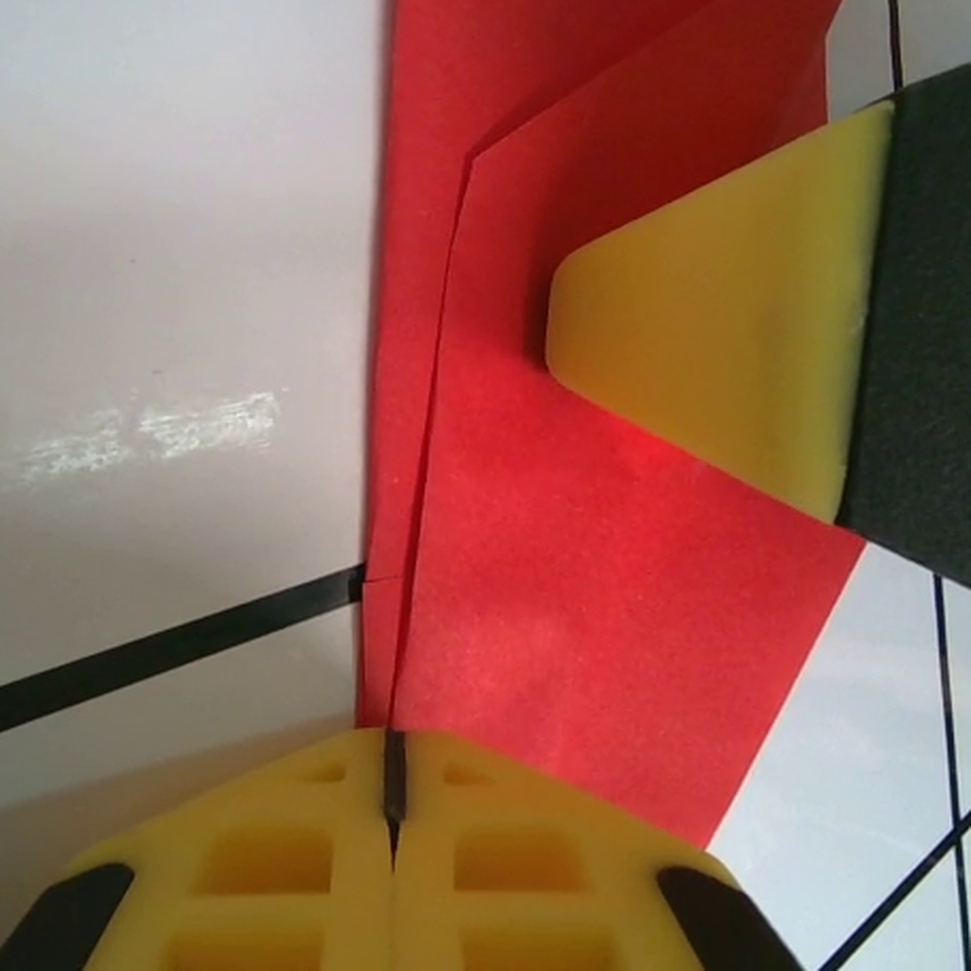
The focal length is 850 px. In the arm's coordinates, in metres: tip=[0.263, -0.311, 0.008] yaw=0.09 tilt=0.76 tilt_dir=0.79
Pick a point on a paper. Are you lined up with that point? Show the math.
Paper: at (600, 587)
Spot straight below the gripper: (379, 763)
Offset right in the image ~ 0.036 m
Offset up in the image ~ 0.017 m
Image right, in the arm's axes = (cos(yaw), sin(yaw)) = (cos(0.09), sin(0.09)) = (0.996, 0.090)
Image up, in the arm's axes = (-sin(yaw), cos(yaw)) = (-0.090, 0.996)
Move = offset right * image right + offset up * image up = 0.036 * (0.996, 0.090) + 0.017 * (-0.090, 0.996) = (0.034, 0.020) m
Goal = tip + move = (0.263, -0.311) + (0.034, 0.020) = (0.297, -0.291) m
Distance to move = sqrt(0.034**2 + 0.020**2) = 0.039 m
Lined up (within 0.02 m)? 0.039 >= 0.02, so no
